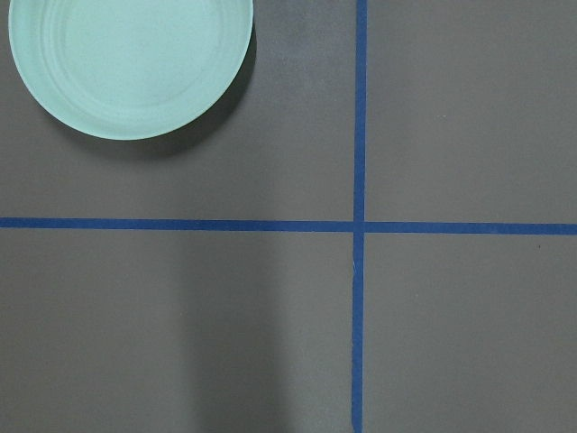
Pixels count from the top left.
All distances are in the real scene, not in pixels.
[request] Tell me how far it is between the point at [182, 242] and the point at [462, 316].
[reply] 0.271 m.
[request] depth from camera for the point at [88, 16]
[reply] 0.406 m.
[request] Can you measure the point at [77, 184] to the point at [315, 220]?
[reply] 0.235 m.
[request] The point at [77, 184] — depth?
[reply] 0.406 m.
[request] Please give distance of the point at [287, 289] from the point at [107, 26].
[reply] 0.309 m.
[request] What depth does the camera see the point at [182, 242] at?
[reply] 0.399 m.
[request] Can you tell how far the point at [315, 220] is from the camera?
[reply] 0.393 m.
